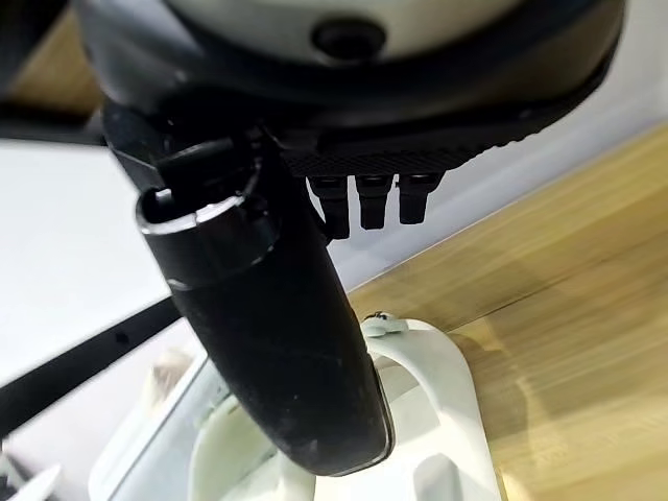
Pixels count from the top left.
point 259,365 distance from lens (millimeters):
67
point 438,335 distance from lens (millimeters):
229
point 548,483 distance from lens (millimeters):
145
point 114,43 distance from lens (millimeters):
46
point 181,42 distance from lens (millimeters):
43
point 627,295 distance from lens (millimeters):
211
